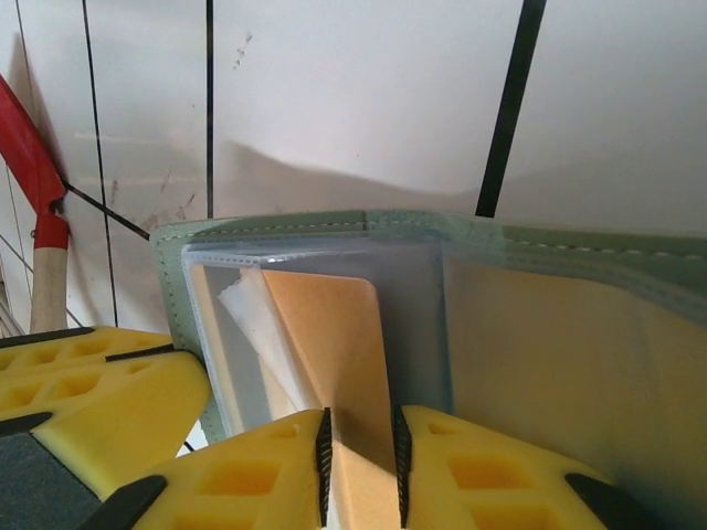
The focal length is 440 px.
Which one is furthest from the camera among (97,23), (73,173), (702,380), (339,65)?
(73,173)

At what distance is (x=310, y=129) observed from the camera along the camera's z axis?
113 millimetres

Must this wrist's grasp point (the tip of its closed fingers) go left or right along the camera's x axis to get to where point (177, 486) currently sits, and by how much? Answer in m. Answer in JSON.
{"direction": "left", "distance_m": 0.027}

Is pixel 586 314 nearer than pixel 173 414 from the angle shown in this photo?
Yes

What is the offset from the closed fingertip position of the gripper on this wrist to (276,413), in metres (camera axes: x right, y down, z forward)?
(-0.022, 0.004, 0.023)

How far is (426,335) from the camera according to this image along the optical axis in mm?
88

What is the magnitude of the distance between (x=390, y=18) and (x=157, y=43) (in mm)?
104

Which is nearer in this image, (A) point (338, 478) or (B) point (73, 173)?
(A) point (338, 478)

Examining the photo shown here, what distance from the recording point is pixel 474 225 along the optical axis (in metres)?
0.08

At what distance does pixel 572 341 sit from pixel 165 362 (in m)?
0.10

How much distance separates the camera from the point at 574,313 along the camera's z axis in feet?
0.24

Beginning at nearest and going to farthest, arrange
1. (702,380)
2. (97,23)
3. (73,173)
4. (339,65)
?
1. (702,380)
2. (339,65)
3. (97,23)
4. (73,173)

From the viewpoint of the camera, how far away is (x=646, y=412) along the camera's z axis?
0.07 m

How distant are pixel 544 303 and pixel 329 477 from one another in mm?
60

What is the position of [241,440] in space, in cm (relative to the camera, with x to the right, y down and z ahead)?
(-1.9, 2.9, 7.5)

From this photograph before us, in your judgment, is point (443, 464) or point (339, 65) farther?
point (339, 65)

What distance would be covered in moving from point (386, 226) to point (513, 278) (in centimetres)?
2.6

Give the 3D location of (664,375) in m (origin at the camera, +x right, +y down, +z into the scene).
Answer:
(0.047, 0.016, 0.065)

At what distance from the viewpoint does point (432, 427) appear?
0.08 metres

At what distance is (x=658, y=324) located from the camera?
0.07 metres

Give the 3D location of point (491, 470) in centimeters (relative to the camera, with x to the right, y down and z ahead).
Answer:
(2.3, 3.3, 7.1)

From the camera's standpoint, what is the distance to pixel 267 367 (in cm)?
11.2

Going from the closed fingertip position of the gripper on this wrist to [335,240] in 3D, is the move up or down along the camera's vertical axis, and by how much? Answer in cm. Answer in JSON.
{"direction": "up", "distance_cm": 4.0}

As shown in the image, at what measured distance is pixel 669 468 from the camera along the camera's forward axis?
0.07 metres

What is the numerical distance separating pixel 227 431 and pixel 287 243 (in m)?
0.07

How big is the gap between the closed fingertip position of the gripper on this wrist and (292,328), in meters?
0.03

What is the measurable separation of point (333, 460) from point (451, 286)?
52mm
